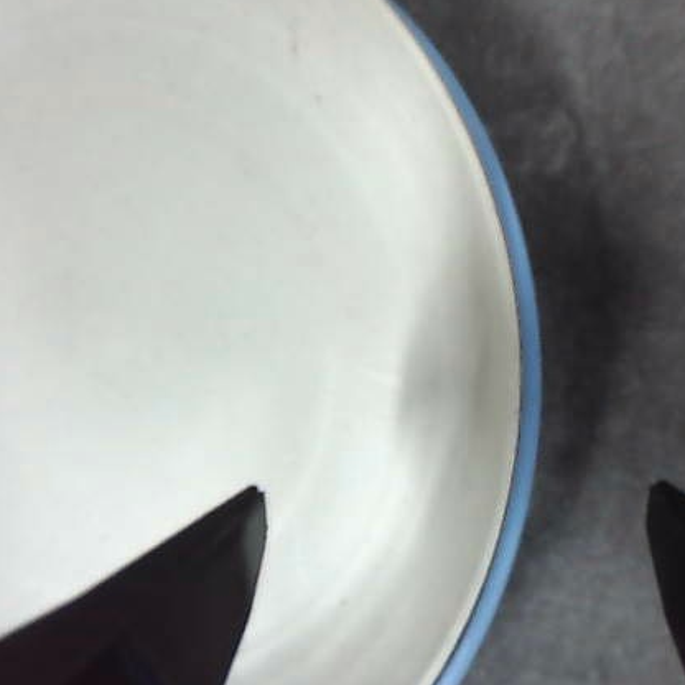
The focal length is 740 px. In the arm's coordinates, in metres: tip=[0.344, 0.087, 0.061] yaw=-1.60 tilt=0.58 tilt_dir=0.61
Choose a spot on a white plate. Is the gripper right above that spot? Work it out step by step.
White plate: at (223, 265)
Going straight down, the gripper lands at: (484, 499)
Error right in the picture ≈ -0.068 m
Error up in the picture ≈ 0.048 m
Picture right, in the arm's axes = (cos(yaw), sin(yaw)) = (cos(-1.60), sin(-1.60)) = (-0.029, -1.000)
Picture up, in the arm's axes = (-sin(yaw), cos(yaw)) = (1.000, -0.029)
Move = error right · picture right + error up · picture up = -0.068 · (-0.029, -1.000) + 0.048 · (1.000, -0.029) = (0.050, 0.067) m
New position = tip + move = (0.344, 0.087) + (0.050, 0.067) = (0.394, 0.154) m
Distance to move = √(0.050² + 0.067²) = 0.084 m
Lined up (within 0.02 m)? 0.084 ≥ 0.02, so no
